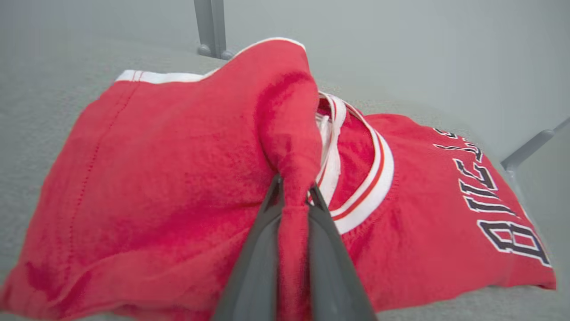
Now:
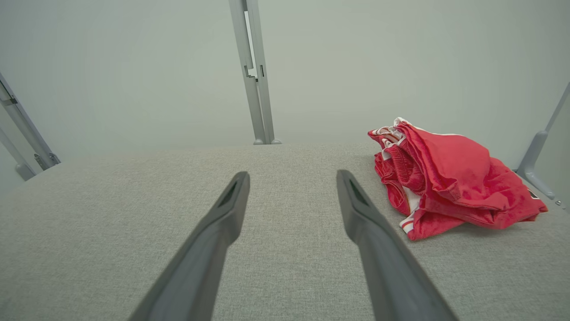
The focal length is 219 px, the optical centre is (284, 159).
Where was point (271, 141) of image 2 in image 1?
[222, 53]
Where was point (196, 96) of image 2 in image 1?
out of view
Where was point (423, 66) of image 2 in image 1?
out of view
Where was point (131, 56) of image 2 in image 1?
out of view
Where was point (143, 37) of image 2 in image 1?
out of view
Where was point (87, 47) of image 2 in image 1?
out of view
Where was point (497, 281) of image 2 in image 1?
out of view
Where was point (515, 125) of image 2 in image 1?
[526, 114]
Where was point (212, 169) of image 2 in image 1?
[52, 73]
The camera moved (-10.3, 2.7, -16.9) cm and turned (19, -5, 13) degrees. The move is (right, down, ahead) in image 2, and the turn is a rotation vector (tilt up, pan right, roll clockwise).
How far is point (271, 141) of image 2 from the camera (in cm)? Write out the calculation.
Match in image 1: (222, 53)
Lens distortion: small
Corrected for the turn = (222, 53) rotated by (-19, 5, -13) degrees = (234, 146)
Disparity in x = 234 − 271 = -37 px
Pixels from centre = 234 − 284 = -50 px
Depth = (focal length × move right − pixels from centre × move ahead) ÷ disparity = (219 × (-10.3) − (-50) × (-16.9)) ÷ (-37) = (-2255.7 − 845) ÷ (-37) = -3100.7 ÷ (-37) = 83.8 cm
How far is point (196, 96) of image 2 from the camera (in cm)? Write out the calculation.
Match in image 1: out of view, so can't triangulate
Depth ≈ 77.8 cm
